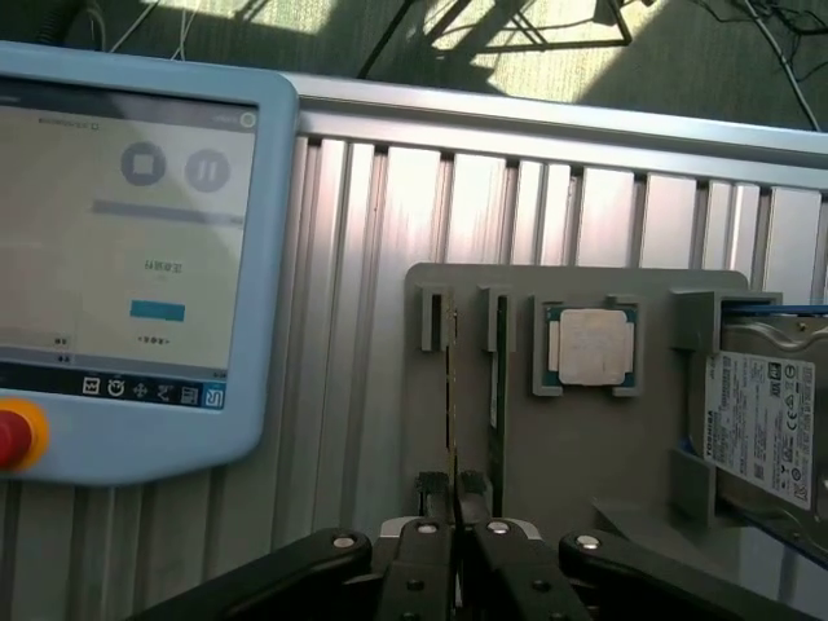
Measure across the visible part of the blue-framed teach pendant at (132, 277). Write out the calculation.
Physical size ≈ 22.6 cm
Endpoints: (115, 486), (151, 58)
Apparent size = √((151 − 115)² + (486 − 58)²) = 430 px
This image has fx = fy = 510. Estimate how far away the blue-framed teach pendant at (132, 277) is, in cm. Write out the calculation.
Depth = focal length × physical size ÷ apparent size = 510 × 22.6 ÷ 430 = 26.8 cm
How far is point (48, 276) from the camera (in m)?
0.27
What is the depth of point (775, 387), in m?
0.23
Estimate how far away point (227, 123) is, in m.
0.27
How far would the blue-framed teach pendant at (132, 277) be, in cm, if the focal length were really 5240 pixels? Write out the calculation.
Depth = focal length × physical size ÷ apparent size = 5240 × 22.6 ÷ 430 = 275.4 cm
